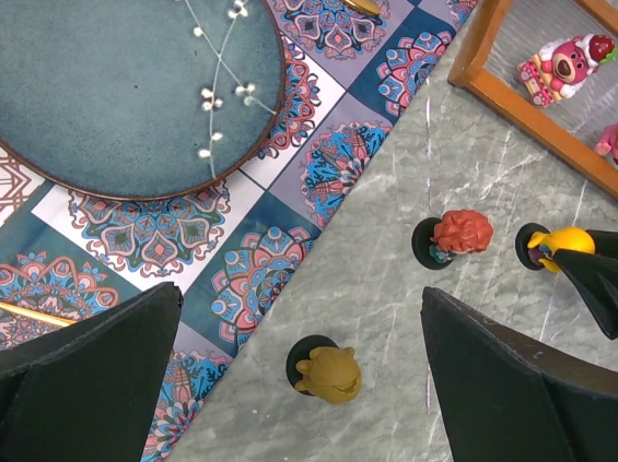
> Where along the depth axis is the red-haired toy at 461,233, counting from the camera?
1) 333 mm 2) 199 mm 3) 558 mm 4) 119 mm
1)
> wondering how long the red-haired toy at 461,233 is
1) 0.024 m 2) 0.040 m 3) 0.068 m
3)
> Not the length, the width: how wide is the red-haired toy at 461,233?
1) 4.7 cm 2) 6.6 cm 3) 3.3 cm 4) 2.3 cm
3)
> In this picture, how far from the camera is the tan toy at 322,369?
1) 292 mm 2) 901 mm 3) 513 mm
1)
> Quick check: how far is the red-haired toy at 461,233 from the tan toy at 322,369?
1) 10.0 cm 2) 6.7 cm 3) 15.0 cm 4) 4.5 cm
3)
